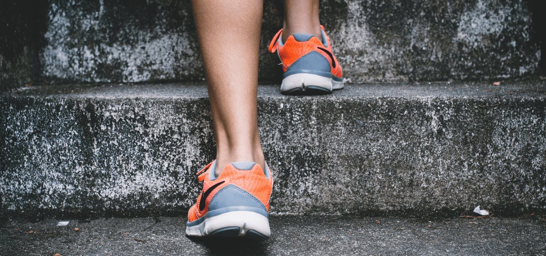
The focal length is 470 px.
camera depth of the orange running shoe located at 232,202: 55.3cm
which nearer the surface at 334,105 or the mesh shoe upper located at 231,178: the mesh shoe upper located at 231,178
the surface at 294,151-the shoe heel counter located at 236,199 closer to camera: the shoe heel counter located at 236,199
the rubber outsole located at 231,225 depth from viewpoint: 53.8cm
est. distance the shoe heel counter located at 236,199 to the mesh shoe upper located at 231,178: 3.0cm
